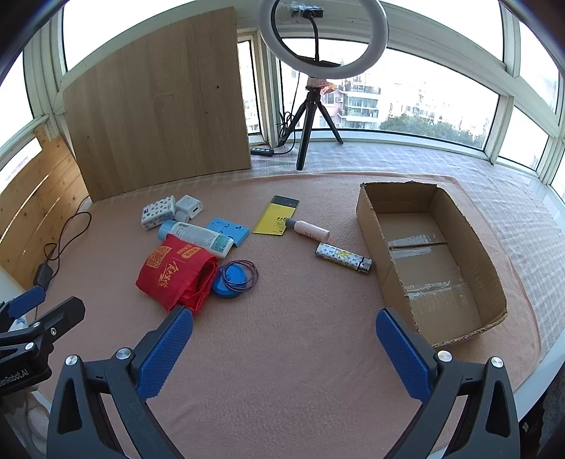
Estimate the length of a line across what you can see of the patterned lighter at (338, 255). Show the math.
Actual size ≈ 8.1 cm
Edge pixels: (317, 247), (370, 267)
Size in the image = √((370 − 317)² + (267 − 247)²) = 57 px
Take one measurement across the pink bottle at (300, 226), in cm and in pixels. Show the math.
Actual size ≈ 7.4 cm
Edge pixels: (285, 221), (329, 237)
Size in the image = √((329 − 285)² + (237 − 221)²) = 47 px
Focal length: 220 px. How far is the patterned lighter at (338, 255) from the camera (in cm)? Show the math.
Depth = focal length × actual size ÷ size in the image = 220 × 8.1 ÷ 57 = 31.3 cm
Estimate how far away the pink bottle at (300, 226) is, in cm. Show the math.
Depth = focal length × actual size ÷ size in the image = 220 × 7.4 ÷ 47 = 34.6 cm
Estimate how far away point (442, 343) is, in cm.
16.0
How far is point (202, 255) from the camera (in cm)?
28.6
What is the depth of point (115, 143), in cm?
40.2
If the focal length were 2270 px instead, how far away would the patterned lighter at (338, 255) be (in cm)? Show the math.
Depth = focal length × actual size ÷ size in the image = 2270 × 8.1 ÷ 57 = 322.6 cm
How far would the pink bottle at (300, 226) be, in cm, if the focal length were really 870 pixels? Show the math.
Depth = focal length × actual size ÷ size in the image = 870 × 7.4 ÷ 47 = 137.0 cm
